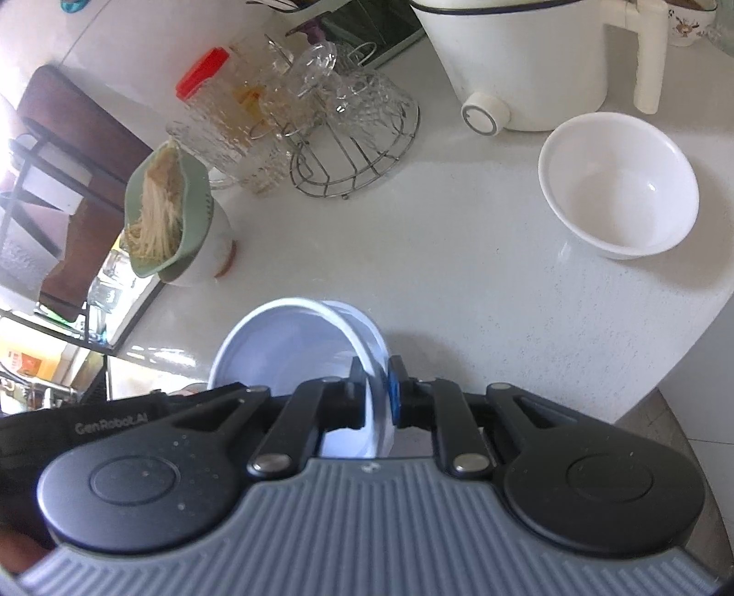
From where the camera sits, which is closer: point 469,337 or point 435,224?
point 469,337

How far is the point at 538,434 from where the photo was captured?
0.199 feet

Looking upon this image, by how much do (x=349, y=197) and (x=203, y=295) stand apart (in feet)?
0.768

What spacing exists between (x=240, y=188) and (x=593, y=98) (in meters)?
0.458

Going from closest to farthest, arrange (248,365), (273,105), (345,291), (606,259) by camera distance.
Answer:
(248,365) < (606,259) < (345,291) < (273,105)

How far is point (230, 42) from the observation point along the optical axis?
356mm

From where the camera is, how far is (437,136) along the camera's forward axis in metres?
0.316

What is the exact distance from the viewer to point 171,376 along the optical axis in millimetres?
384

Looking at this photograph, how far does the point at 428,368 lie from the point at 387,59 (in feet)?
1.377

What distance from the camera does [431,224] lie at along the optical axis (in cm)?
28.2

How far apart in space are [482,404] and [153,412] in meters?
0.123

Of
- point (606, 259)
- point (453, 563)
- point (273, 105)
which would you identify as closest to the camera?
point (453, 563)

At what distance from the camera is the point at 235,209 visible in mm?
440

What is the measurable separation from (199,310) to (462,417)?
0.408 meters

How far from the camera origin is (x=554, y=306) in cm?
20.9

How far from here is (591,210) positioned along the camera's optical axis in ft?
0.711

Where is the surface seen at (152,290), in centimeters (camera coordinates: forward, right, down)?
(46.2, -35.3, 1.6)

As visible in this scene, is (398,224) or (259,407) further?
(398,224)

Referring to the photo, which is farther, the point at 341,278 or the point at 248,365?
the point at 341,278

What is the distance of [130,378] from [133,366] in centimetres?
2.1

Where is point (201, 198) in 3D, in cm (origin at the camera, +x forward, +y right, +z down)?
(31.4, -17.7, -8.7)

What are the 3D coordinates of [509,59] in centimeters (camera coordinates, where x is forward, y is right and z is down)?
(19.4, 10.3, -16.4)

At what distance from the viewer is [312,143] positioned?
1.316ft
